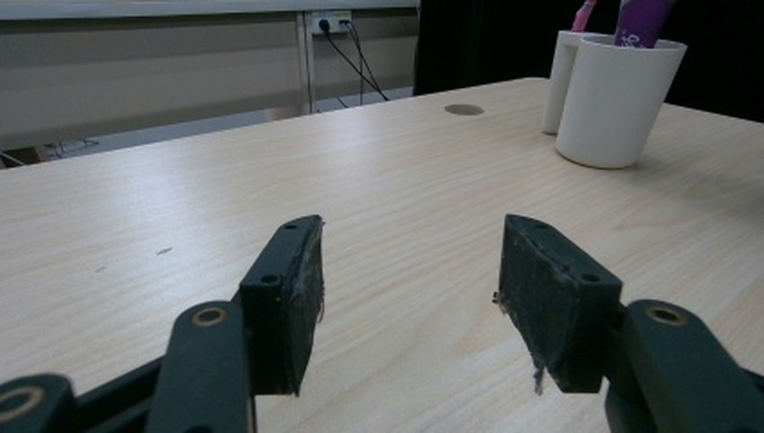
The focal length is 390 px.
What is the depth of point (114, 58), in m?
1.229
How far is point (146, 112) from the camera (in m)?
1.347
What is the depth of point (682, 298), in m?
0.201
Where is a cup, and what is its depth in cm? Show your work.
Location: (611, 80)
Edges: (599, 166), (620, 47)
Apparent size = √((620 − 599)² + (166 − 47)²) = 121 px
True size ≈ 9.4 cm
Depth = focal length × true size ÷ apparent size = 390 × 9.4 ÷ 121 = 30.3 cm
